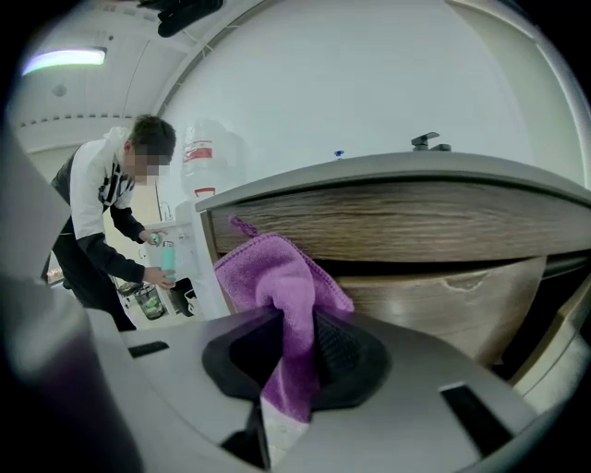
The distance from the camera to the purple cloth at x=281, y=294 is 96 millimeters.
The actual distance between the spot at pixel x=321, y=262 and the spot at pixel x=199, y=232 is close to 688 millimeters.
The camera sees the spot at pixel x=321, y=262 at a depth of 112 millimeters.
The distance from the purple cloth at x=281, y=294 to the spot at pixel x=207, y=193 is 783 millimeters.
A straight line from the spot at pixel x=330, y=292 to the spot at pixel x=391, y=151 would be 562 millimeters long.
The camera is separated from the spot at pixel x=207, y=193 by 659 millimeters.
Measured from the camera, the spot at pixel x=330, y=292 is 101 millimeters away.
